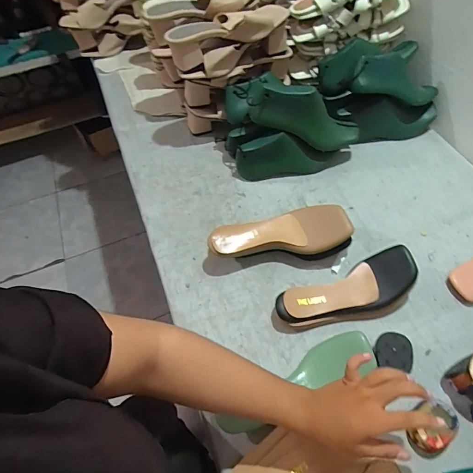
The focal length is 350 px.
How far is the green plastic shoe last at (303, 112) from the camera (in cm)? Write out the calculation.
Edge pixels: (248, 90), (358, 138)
True span ≈ 24.5 cm
Apparent span = √((358 - 248)² + (138 - 90)²) = 120 px
Distance = focal length · true span / apparent span = 350 · 24.5 / 120 = 71.5 cm
